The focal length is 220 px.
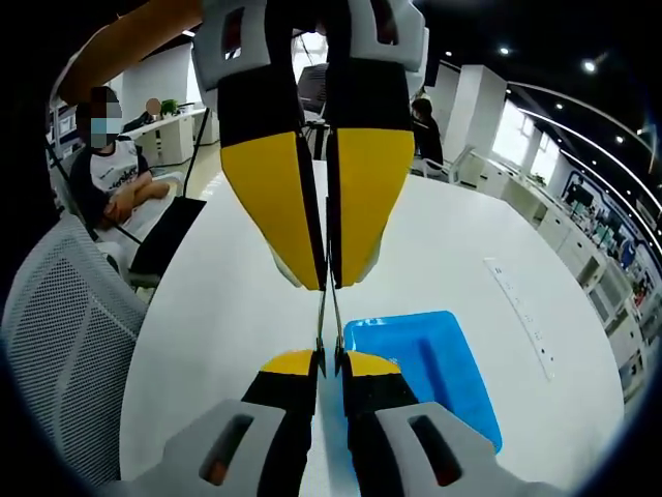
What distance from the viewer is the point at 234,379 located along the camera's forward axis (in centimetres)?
16.8

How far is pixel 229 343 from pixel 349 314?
5.54 inches

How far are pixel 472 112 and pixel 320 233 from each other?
14.619 feet

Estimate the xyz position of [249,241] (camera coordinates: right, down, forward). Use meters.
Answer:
(-0.130, -0.017, 0.322)

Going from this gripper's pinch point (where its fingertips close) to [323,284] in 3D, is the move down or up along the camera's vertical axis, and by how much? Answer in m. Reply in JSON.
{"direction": "up", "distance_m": 0.052}

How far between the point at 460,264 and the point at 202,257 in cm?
43.8

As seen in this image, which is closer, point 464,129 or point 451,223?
point 451,223

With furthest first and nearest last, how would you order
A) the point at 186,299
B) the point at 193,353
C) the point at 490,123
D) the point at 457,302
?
the point at 490,123
the point at 457,302
the point at 186,299
the point at 193,353

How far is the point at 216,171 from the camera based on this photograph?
2341mm

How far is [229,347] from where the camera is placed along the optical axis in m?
0.193

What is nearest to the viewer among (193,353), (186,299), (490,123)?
(193,353)

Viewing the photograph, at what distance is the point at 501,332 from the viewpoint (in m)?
0.249

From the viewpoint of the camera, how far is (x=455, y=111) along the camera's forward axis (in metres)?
3.114

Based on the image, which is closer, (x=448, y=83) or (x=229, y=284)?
(x=229, y=284)

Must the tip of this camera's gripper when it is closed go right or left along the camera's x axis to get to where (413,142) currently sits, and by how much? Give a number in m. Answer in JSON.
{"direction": "right", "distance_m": 0.017}

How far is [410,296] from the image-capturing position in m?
0.287

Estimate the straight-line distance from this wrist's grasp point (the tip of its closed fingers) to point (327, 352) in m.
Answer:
0.094

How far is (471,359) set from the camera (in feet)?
0.531

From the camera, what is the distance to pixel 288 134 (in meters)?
0.048

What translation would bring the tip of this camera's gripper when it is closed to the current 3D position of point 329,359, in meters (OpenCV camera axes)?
(-0.008, 0.047, 0.079)

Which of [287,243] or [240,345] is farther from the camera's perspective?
[240,345]

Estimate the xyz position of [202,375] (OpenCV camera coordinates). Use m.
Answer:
(-0.129, 0.120, 0.161)

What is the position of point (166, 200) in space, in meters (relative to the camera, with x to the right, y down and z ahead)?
(-0.685, -0.215, 0.682)

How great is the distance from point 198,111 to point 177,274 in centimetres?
403.4

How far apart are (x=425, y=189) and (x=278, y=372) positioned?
681 mm

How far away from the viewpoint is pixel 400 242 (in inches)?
15.02

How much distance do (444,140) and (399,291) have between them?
460.7 cm
